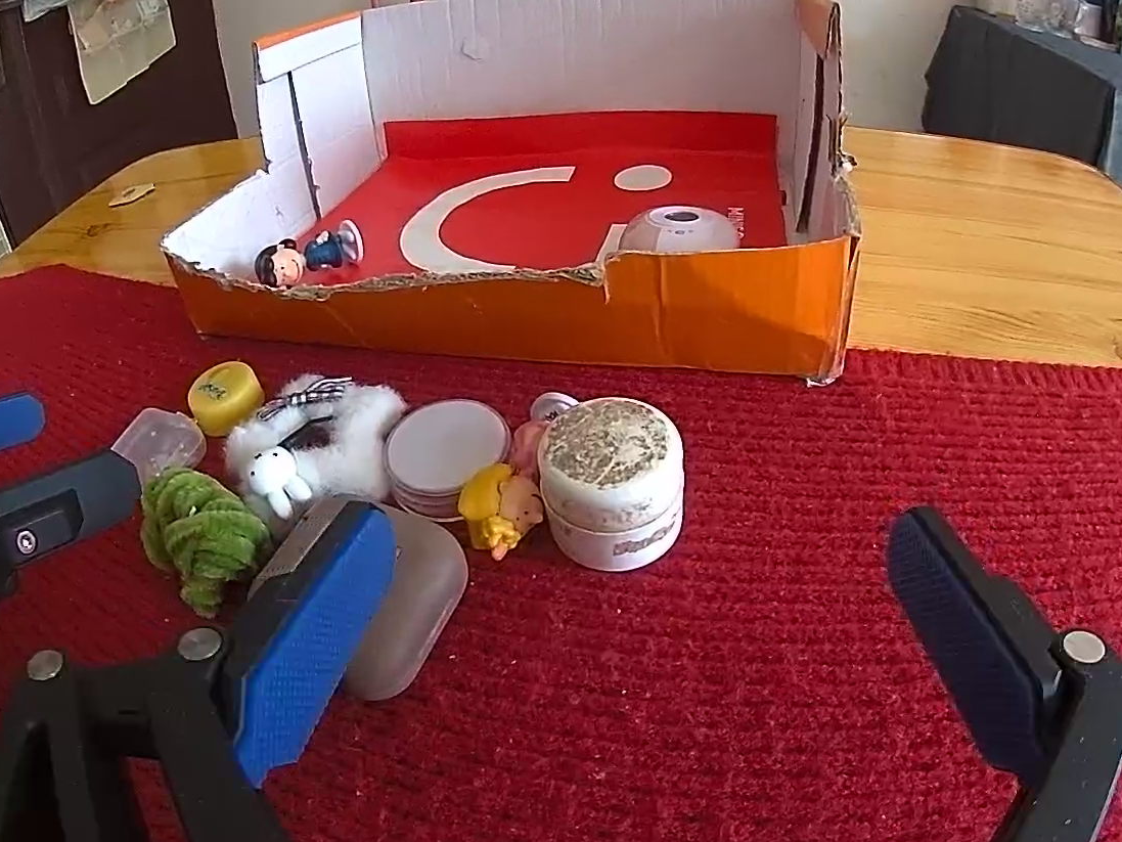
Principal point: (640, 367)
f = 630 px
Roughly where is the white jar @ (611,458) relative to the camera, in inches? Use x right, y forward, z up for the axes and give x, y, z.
(-0.2, 5.6, -1.1)
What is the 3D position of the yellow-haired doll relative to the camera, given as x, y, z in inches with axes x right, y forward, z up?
(-1.3, 5.9, -1.7)
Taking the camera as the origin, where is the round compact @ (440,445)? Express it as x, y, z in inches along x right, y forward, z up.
(-2.2, 6.8, -1.3)
